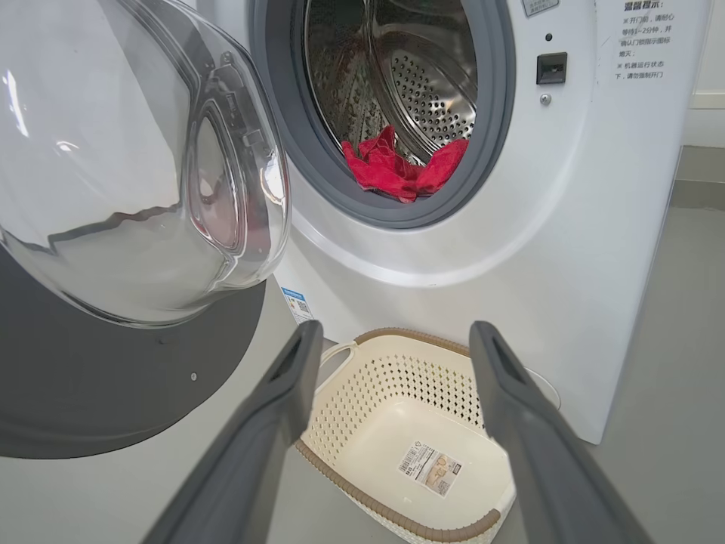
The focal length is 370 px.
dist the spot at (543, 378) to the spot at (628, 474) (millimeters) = 168
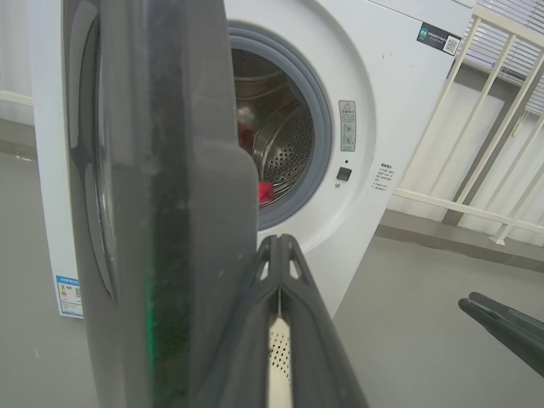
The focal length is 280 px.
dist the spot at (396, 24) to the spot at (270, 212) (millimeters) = 338
